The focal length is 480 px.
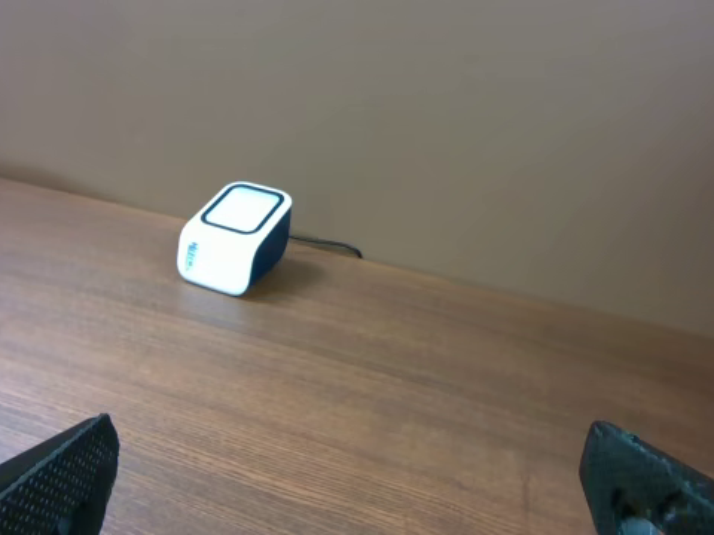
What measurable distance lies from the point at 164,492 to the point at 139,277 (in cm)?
29.1

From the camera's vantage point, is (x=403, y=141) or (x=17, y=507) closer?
(x=17, y=507)

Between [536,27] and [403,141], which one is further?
[403,141]

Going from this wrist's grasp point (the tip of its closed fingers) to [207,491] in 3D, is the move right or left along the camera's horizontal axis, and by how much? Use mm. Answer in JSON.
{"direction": "left", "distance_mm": 91}

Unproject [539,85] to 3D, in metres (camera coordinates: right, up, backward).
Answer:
(0.199, 0.199, -0.526)

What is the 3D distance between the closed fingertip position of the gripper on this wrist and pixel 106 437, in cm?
4.6

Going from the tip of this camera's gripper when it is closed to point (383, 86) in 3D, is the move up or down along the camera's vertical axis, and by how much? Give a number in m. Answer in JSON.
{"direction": "up", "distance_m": 0.246}

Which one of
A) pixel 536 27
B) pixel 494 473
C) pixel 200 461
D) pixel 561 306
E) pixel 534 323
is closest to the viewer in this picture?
pixel 200 461

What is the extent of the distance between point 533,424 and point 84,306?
422mm

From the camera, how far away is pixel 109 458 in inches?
3.60

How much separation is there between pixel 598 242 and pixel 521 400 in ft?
0.847

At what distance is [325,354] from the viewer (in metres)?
0.446

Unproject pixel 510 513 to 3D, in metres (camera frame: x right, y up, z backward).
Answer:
(0.101, -0.162, -0.317)

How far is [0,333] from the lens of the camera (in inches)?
15.86

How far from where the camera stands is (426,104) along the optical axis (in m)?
0.561

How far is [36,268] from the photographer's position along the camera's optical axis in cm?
50.8

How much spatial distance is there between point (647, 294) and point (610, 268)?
0.191 feet

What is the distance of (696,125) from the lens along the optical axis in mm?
508

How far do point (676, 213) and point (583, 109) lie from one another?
0.530 feet

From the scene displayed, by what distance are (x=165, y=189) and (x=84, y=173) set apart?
0.444 feet

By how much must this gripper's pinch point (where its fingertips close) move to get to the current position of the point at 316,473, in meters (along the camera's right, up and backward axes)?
(-0.026, -0.103, -0.228)

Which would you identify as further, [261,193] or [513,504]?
[261,193]

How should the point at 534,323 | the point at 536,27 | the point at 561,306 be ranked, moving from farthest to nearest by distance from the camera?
the point at 561,306
the point at 534,323
the point at 536,27

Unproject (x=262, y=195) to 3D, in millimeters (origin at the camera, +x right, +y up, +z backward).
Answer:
(-111, 85, -566)

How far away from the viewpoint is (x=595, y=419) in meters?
0.419

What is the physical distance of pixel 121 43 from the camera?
0.613m

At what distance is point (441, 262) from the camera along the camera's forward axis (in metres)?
0.638
